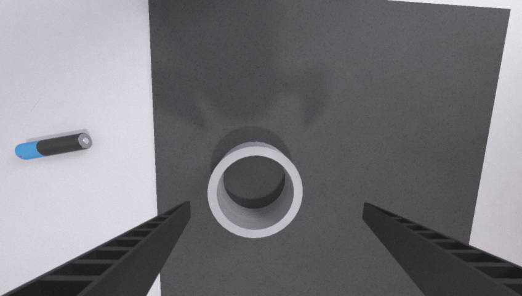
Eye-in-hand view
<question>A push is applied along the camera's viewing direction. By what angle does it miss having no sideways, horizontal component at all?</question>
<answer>8°</answer>
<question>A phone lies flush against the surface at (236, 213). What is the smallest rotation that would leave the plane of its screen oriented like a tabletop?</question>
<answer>90°</answer>
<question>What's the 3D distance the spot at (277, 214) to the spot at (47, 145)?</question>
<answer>0.254 m</answer>
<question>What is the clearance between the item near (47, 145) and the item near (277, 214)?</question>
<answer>0.143 m</answer>
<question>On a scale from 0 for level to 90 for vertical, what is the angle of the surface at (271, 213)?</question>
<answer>90°</answer>
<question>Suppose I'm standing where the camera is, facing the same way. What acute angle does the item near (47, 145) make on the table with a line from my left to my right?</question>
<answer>10°</answer>
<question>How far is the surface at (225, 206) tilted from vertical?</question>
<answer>0°</answer>
